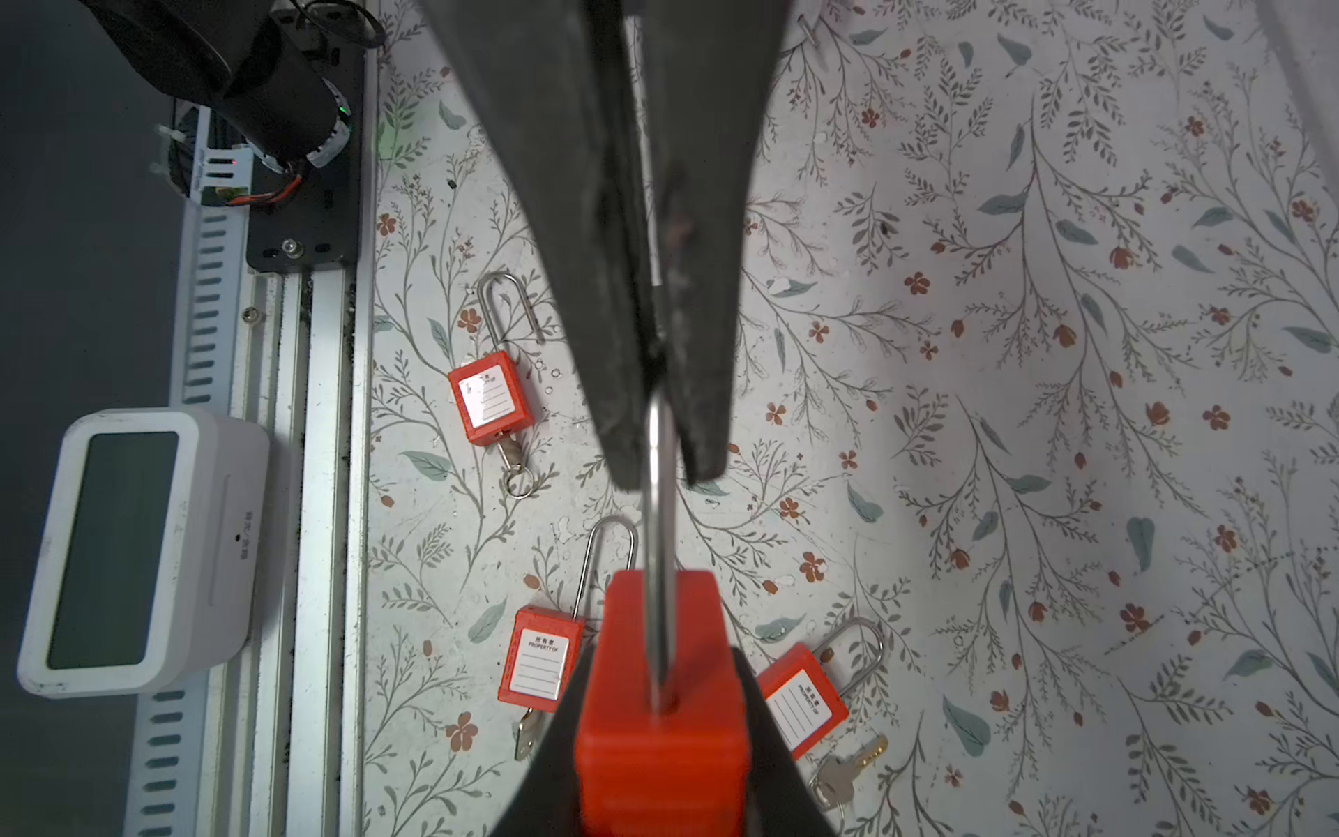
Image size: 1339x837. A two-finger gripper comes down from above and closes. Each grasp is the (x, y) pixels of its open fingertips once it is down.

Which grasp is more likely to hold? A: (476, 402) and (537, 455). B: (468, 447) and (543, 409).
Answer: B

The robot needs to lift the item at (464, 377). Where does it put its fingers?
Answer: [[457, 438], [547, 400]]

